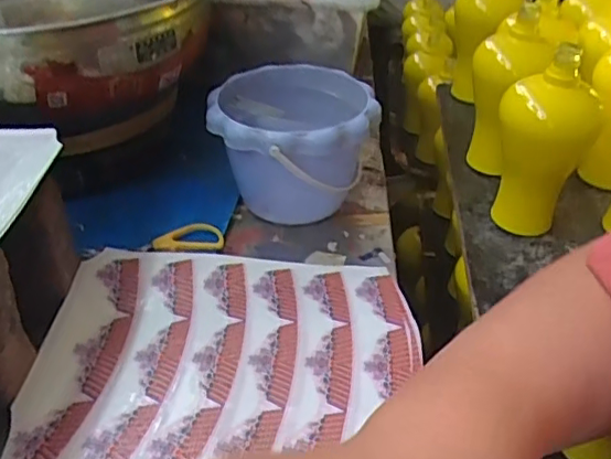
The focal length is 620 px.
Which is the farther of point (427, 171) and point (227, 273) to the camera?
point (427, 171)

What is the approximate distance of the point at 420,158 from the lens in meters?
1.325

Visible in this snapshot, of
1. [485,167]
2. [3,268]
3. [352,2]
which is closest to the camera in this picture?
[3,268]

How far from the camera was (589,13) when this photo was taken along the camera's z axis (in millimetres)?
934

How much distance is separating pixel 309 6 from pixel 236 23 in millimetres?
95

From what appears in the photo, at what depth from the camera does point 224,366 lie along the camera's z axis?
0.461 metres

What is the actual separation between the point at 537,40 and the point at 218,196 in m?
0.427

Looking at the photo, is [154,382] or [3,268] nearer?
[3,268]

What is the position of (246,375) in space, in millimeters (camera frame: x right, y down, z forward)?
(-43, 107, 455)

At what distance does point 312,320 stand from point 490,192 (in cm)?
39.7

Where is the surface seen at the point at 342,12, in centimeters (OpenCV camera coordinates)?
(4.2, -24.5, 69.9)

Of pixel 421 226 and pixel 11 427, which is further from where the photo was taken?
pixel 421 226

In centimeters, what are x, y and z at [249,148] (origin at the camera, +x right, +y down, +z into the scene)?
(-4.7, -6.8, 52.0)

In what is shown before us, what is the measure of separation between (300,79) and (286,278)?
20.2cm

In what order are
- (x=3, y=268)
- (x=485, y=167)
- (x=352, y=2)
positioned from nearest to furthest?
(x=3, y=268)
(x=352, y=2)
(x=485, y=167)

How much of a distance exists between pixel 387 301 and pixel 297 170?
0.438ft

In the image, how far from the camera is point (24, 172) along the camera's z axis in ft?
1.360

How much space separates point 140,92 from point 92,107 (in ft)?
0.152

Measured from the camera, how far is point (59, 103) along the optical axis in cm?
50.2

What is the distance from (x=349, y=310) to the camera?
1.668 feet

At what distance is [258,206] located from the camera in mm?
597

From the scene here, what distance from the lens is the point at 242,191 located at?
0.595 m

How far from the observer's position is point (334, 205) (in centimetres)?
58.8
